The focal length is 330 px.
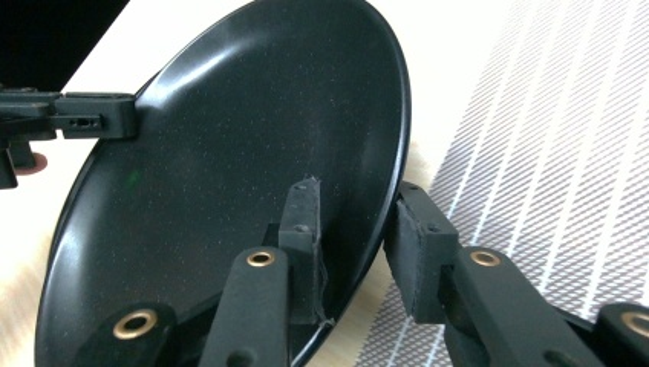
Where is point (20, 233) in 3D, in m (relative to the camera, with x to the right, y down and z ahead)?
(-0.286, 0.047, 0.312)

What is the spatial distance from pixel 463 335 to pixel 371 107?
0.271 feet

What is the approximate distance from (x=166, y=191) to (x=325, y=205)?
0.397ft

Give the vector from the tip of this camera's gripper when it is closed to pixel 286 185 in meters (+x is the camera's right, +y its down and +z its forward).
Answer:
(-0.027, -0.005, 0.053)

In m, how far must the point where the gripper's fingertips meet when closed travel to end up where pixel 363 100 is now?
0.045

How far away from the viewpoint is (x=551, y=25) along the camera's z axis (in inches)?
6.29

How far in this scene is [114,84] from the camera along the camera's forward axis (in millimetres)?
366

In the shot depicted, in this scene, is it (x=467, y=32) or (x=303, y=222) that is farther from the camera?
(x=467, y=32)

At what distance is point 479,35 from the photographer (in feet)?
0.578

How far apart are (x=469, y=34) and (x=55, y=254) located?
10.68 inches

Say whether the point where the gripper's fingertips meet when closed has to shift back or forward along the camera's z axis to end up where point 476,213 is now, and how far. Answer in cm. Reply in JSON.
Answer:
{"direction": "forward", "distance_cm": 2.6}

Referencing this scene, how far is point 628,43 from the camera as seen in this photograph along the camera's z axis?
0.461ft

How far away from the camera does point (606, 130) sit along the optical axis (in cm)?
13.0

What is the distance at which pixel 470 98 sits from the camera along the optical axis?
16.2cm

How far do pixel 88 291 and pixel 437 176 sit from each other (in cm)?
19.9

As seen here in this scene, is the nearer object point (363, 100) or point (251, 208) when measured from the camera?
point (363, 100)

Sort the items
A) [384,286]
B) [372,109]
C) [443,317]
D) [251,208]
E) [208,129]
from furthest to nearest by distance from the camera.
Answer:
[208,129]
[251,208]
[384,286]
[372,109]
[443,317]

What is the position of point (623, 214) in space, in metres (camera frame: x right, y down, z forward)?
(0.105, 0.011, 0.116)

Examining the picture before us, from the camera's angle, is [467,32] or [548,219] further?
[467,32]

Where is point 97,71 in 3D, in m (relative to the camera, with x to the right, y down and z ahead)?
(-0.281, -0.139, 0.409)

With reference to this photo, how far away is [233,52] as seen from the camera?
21.6cm

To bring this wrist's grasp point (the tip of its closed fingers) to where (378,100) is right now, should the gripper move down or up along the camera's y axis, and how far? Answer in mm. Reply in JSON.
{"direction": "up", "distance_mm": 36}

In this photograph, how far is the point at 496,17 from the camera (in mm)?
176

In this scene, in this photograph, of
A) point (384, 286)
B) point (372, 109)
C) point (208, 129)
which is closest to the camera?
point (372, 109)

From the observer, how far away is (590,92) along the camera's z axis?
5.46 inches

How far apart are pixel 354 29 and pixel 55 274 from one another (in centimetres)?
21.5

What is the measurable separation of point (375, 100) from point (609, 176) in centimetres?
9.2
